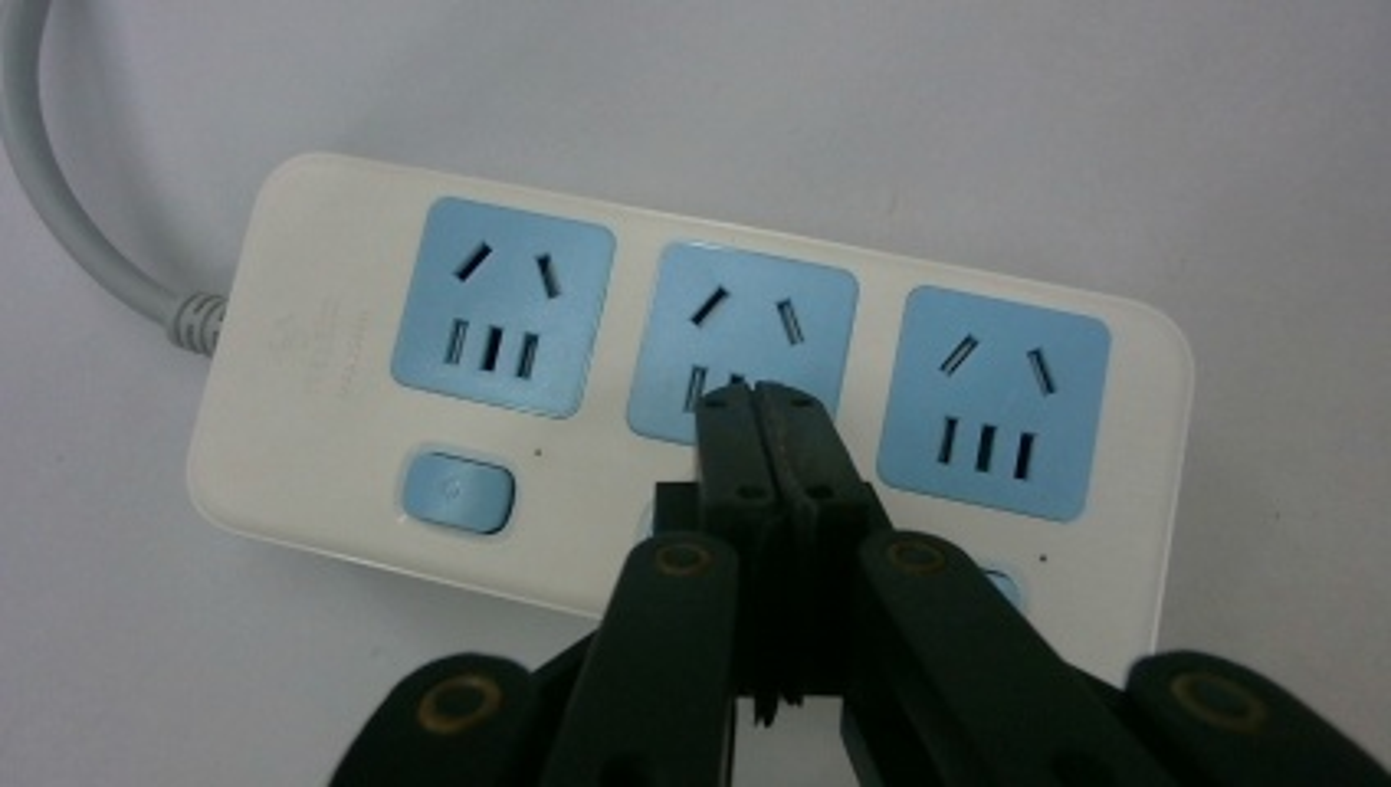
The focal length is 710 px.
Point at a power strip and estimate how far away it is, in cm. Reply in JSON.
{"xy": [483, 329], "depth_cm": 12.1}
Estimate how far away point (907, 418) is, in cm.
11.6
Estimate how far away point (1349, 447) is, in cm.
14.0
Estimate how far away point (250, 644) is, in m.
0.146
